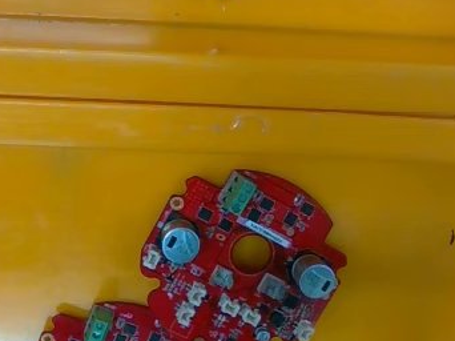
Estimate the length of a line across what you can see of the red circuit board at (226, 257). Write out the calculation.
True span ~ 9.1 cm
Opposite edges: (158, 221), (324, 309)
Span in the image = sqrt((324 - 158)**2 + (309 - 221)**2) = 188 px
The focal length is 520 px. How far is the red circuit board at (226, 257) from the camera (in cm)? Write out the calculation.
Depth = focal length * true span / span in the image = 520 * 9.1 / 188 = 25.2 cm
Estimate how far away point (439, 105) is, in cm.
16.1
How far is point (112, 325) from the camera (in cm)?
25.5
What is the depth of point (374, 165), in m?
0.235
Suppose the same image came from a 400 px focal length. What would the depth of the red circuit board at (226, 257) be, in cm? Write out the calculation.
Depth = focal length * true span / span in the image = 400 * 9.1 / 188 = 19.4 cm
